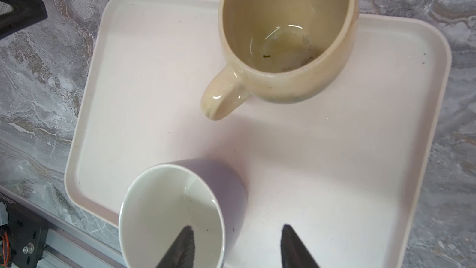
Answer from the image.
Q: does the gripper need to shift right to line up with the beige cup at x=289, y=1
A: Yes
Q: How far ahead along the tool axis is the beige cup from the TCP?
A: About 13.3 cm
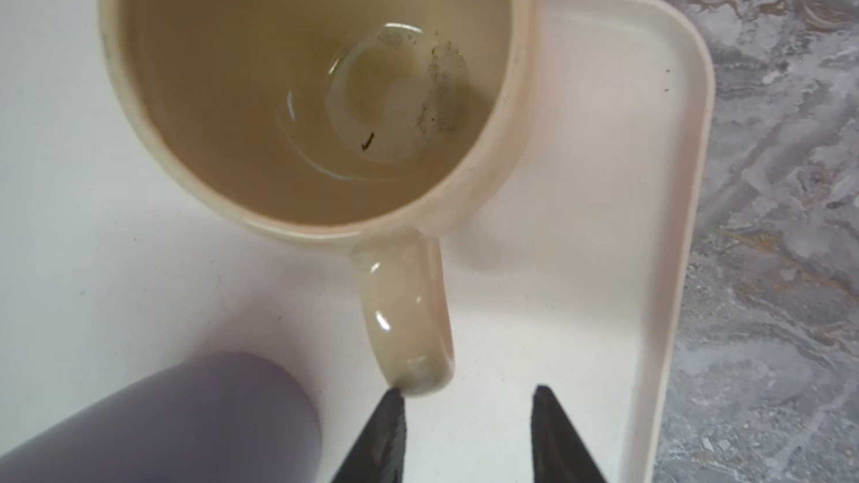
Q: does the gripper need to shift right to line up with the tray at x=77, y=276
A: No
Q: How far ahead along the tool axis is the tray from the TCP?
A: About 7.3 cm
